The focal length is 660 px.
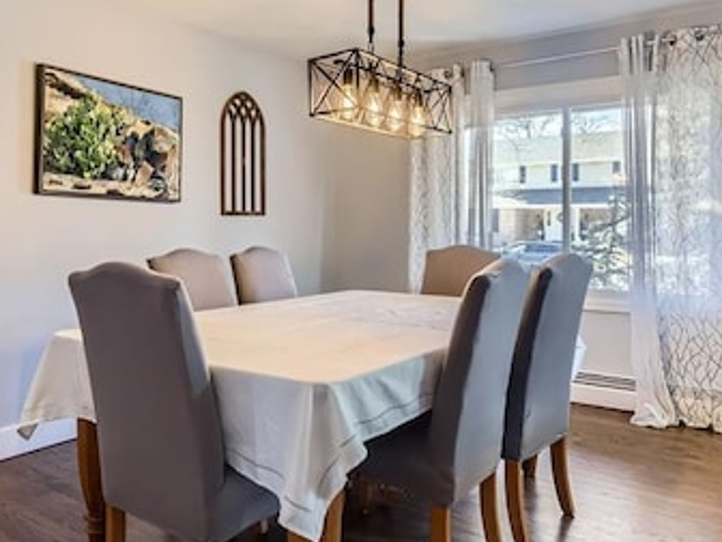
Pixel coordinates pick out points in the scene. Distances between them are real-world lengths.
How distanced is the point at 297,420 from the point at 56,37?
102 inches

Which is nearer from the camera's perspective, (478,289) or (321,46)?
(478,289)

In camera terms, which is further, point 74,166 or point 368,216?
point 368,216

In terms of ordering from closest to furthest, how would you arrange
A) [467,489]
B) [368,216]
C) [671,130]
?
1. [467,489]
2. [671,130]
3. [368,216]

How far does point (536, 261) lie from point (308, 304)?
2.09 metres

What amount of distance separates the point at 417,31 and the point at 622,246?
73.2 inches

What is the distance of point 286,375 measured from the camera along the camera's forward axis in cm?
169

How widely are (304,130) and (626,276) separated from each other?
2440mm

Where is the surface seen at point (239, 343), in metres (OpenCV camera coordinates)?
(-0.39, 0.22, 2.12)

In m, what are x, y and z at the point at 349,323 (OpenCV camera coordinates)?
(-0.06, 0.19, 2.58)

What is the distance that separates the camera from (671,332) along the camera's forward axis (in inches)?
160

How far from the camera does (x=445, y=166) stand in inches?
183

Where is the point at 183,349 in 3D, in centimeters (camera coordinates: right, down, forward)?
(-43, 19, 158)

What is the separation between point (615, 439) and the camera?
12.3 ft

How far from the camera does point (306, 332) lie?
2.37 m

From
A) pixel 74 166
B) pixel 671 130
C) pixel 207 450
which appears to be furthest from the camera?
pixel 671 130

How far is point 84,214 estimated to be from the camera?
3398 mm

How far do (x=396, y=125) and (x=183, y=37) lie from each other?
1920mm

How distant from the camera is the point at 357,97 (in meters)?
2.49

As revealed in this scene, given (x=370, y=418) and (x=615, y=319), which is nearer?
(x=370, y=418)

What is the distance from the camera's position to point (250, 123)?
14.8 feet

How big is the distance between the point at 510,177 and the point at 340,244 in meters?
1.44

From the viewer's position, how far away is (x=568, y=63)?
438 centimetres
